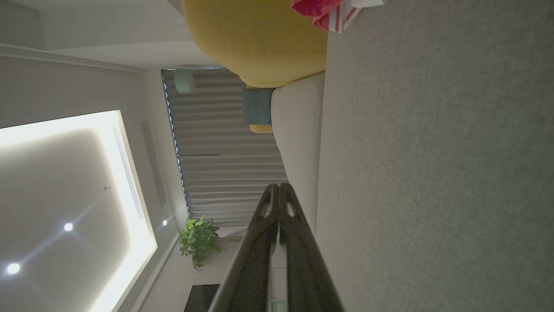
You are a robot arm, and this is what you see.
Input: How much distance separates the camera from point 481,110 (centimetres)? No need to be exact.
Output: 11
Input: How much distance separates the camera from point 350,207 (centimetres)? No need to be exact.
Output: 26
Input: How much distance separates the camera from point 262,159 (centimetres)? No need to be exact.
Output: 405
Input: How much distance separates the camera from point 388,24 (centimetres)? No need to be exact.
Output: 17
Input: How much distance separates the camera from point 476,80 (centimetres)? No need to be exact.
Output: 11
